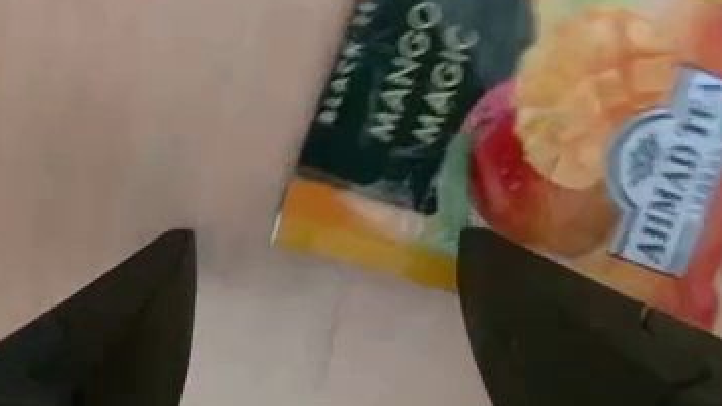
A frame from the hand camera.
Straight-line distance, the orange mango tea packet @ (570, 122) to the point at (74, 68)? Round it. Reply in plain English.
About 8 cm.
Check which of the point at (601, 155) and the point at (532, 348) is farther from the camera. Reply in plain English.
The point at (601, 155) is more distant.
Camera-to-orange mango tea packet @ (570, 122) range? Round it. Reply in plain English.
11 cm, roughly.
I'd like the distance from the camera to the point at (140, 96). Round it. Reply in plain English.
Somewhere near 10 cm.
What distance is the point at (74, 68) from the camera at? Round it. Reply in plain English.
It's about 10 cm away.
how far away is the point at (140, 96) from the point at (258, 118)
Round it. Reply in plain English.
They're about 2 cm apart.
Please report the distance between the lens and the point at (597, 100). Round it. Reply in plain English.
Estimated at 11 cm.
